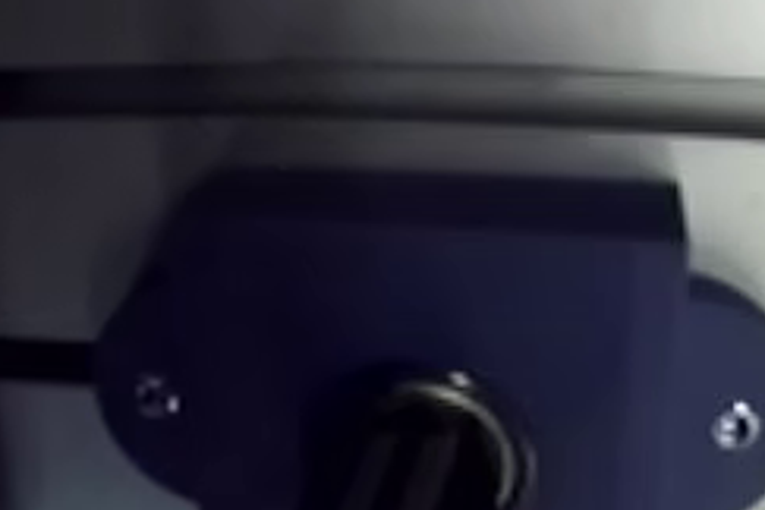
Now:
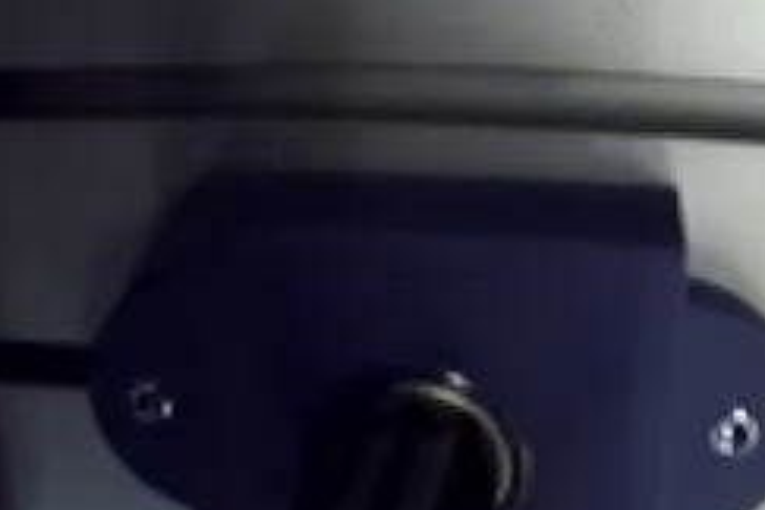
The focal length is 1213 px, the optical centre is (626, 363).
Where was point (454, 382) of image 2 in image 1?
[457, 382]
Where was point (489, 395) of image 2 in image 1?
[492, 393]
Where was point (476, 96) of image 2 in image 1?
[476, 94]
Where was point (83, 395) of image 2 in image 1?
[89, 391]
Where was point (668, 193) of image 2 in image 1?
[668, 189]
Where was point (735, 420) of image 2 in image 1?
[737, 414]
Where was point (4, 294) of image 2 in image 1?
[9, 291]
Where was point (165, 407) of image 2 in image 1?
[171, 403]
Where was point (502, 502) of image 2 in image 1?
[505, 501]
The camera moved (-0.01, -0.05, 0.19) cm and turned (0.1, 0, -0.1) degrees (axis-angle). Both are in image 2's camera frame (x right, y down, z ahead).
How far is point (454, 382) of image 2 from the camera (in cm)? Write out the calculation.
Same point in image 1: (457, 382)
Lens distortion: small
Without the rotation = (457, 382) rotated by (-0.1, 0, 0.1) degrees = (457, 384)
Disparity in x = 457 - 454 = 3 px, too small to triangulate
Depth ≈ 17.2 cm
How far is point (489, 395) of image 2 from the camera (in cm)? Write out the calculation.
Same point in image 1: (492, 393)
Lens distortion: small
Without the rotation = (492, 393) rotated by (-0.1, 0, 0.1) degrees = (492, 395)
Disparity in x = 492 - 489 = 3 px, too small to triangulate
Depth ≈ 17.3 cm
